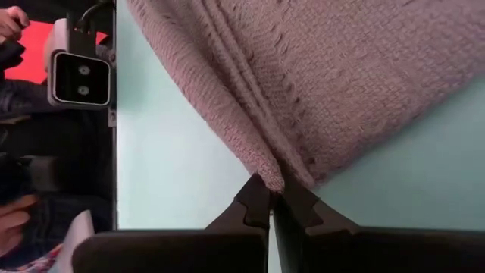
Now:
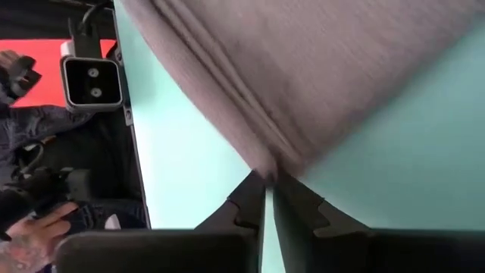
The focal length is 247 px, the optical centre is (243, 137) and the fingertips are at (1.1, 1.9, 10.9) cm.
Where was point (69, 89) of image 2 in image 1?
[55, 84]
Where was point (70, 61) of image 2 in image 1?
[61, 55]
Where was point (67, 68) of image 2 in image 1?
[58, 62]
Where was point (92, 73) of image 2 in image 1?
[82, 71]
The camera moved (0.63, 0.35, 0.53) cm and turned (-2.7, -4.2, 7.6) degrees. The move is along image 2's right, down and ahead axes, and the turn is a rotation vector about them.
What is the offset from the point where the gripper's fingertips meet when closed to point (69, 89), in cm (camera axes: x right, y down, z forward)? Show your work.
In image 1: (55, 84)
Lens distortion: small
Without the rotation = (55, 84) rotated by (2.7, 4.2, -7.6) degrees = (75, 98)
Disparity in y = 98 − 89 = 9 px, too small to triangulate
Estimated depth ≈ 21.8 cm
Right of the camera ≈ -15.6 cm
Down from the camera ≈ -4.3 cm
From the fingertips = (right, down, depth) − fingertips = (-15.6, -4.3, 21.8) − (1.1, 1.9, 10.9) = (-16.7, -6.2, 10.9) cm
Is that point where the fingertips would close? no
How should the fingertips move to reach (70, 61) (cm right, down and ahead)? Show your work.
In image 1: (61, 55)
Lens distortion: small
Without the rotation = (61, 55) rotated by (2.7, 4.2, -7.6) degrees = (76, 69)
Disparity in y = 69 − 61 = 8 px, too small to triangulate
Estimated depth ≈ 22.0 cm
Right of the camera ≈ -15.7 cm
Down from the camera ≈ -6.9 cm
From the fingertips = (right, down, depth) − fingertips = (-15.7, -6.9, 22.0) − (1.1, 1.9, 10.9) = (-16.8, -8.8, 11.1) cm
Is that point where the fingertips would close? no
